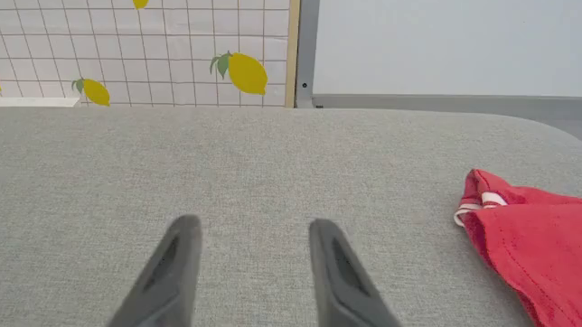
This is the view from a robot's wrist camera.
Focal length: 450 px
far object pixel (436, 219) vs pixel (325, 68) = Pixel (325, 68)
pixel (258, 62) z distance from camera = 95 cm
larger camera distance pixel (25, 289) or pixel (426, 8) = Pixel (426, 8)
camera depth of pixel (89, 32) = 89 cm
pixel (74, 146) depth from viewpoint = 37 cm
